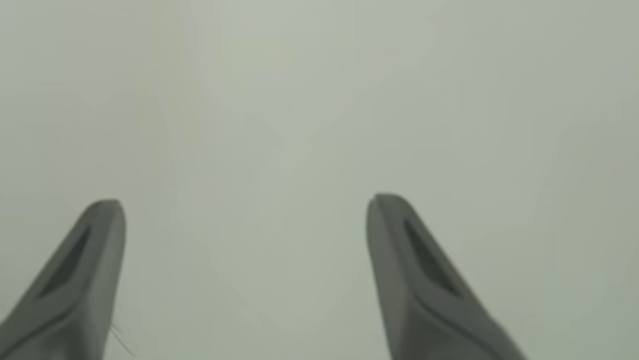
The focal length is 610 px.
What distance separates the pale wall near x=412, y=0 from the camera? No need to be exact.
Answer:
35 centimeters
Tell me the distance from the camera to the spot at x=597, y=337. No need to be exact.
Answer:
39 centimeters
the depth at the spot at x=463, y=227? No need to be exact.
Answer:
39 centimeters
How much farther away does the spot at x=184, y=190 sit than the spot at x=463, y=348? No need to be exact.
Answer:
36 centimeters
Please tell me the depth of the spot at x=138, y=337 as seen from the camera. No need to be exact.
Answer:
52 centimeters
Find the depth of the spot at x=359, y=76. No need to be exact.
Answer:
37 centimeters
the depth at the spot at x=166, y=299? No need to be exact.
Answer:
49 centimeters
